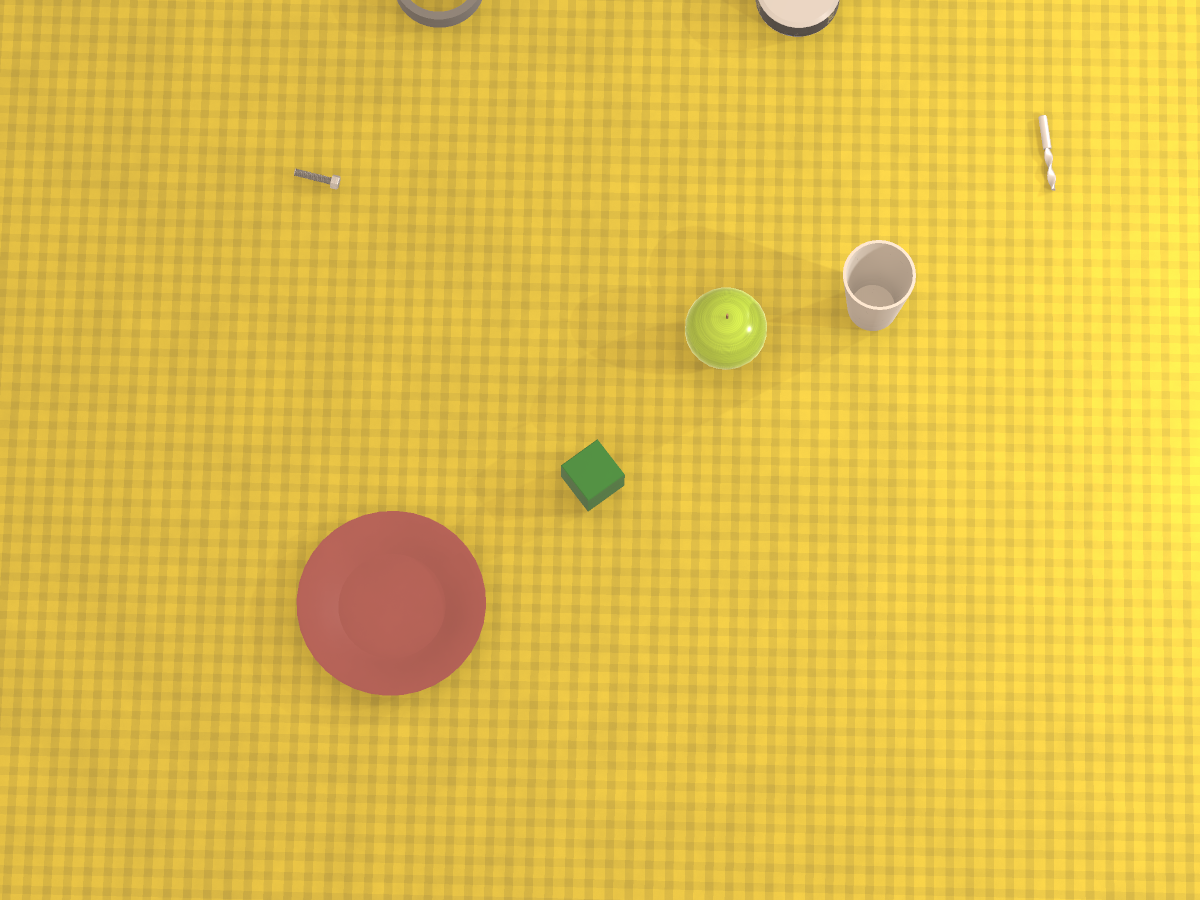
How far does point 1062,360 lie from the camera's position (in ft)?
14.689

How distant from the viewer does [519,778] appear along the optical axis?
14.329 feet

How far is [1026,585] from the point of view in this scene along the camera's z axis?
4418 mm

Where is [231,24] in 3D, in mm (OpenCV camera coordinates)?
(-371, -428, 4564)

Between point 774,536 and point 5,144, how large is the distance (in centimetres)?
86.4

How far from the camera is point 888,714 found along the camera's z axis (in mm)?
4385

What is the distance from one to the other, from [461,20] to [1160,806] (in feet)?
3.442

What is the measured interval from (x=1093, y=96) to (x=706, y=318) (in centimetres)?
47.2

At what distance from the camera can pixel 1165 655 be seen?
173.27 inches

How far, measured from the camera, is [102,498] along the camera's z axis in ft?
14.558

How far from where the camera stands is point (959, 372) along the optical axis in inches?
176.13

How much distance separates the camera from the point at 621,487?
444.0cm

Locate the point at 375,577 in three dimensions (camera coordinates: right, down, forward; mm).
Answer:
(-219, 124, 4414)

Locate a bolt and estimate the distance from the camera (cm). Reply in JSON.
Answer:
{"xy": [319, 178], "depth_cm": 451.3}

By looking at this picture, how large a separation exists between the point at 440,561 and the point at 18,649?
0.418 metres
